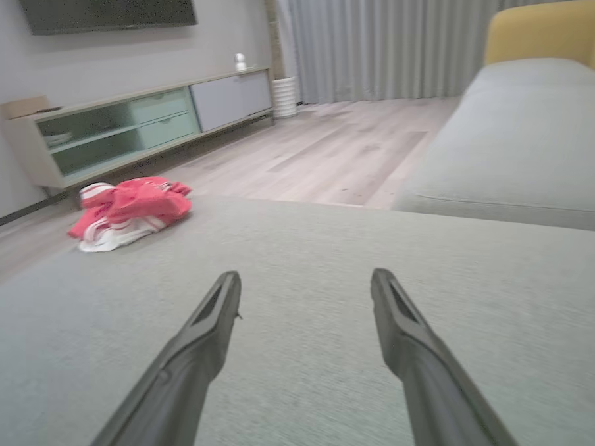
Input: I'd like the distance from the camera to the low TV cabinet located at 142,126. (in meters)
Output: 2.09 m
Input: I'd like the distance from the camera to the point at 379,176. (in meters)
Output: 1.62 m
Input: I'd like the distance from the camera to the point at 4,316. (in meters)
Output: 0.36 m
